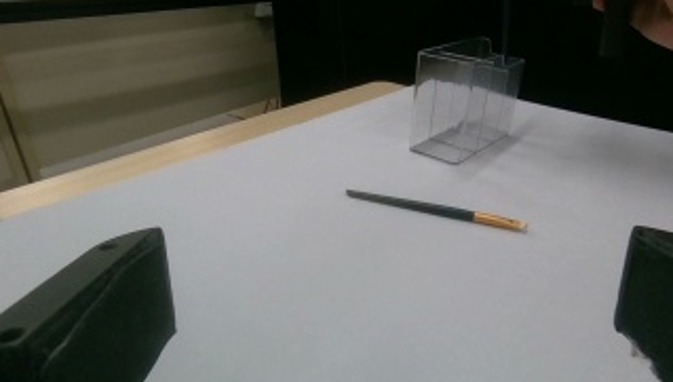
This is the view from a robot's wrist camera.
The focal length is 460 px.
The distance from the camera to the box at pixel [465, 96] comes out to 42.6 centimeters.
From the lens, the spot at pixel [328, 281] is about 29.3 centimeters away.
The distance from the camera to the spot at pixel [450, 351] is 24.3 centimeters.
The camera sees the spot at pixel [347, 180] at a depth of 42.1 centimeters.
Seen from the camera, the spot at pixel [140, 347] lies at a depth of 7.8 centimeters.
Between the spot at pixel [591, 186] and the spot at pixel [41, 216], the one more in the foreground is the spot at pixel [41, 216].
